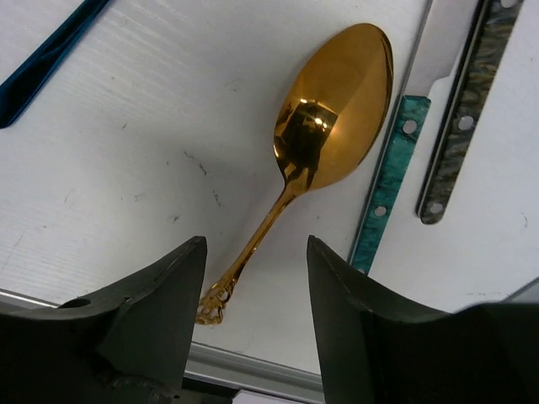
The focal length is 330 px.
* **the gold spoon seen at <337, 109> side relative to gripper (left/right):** right
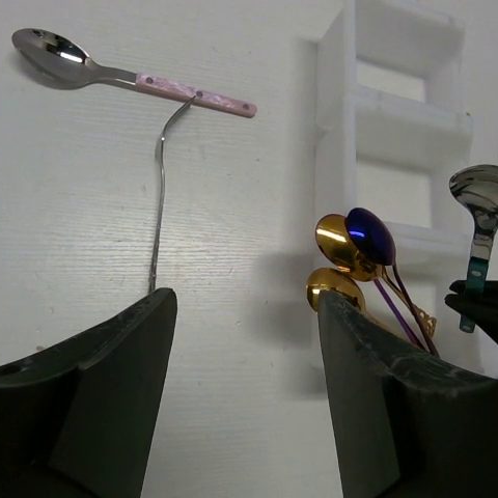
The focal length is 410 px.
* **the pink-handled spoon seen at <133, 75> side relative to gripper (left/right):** left
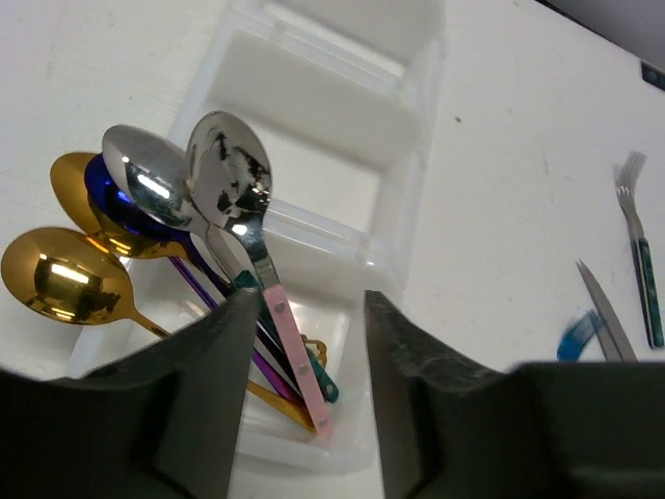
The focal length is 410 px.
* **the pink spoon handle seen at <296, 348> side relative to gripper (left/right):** left
